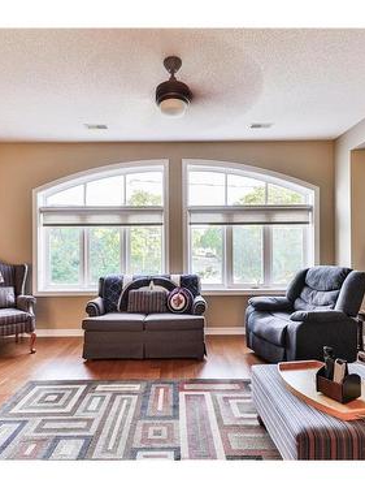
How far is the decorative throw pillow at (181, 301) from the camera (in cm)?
380.5
